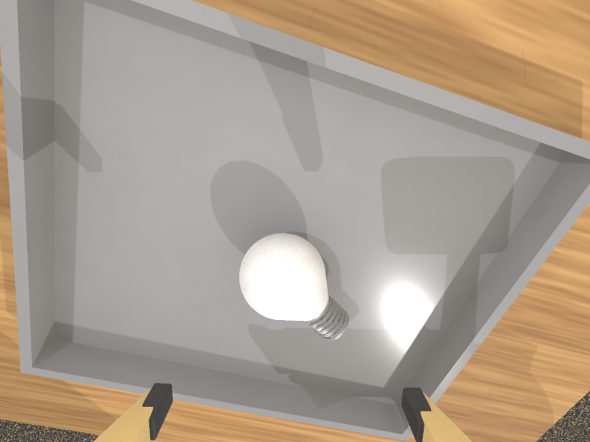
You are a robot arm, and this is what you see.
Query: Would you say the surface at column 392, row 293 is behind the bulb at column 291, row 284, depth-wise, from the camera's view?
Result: Yes
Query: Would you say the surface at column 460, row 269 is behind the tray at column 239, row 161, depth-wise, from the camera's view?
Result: Yes
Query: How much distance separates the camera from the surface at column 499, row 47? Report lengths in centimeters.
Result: 13.2 cm
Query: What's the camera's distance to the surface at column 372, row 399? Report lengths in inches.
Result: 8.7 in
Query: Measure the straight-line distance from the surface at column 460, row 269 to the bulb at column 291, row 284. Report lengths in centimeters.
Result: 9.4 cm
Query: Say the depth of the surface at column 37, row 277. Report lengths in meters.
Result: 0.157 m
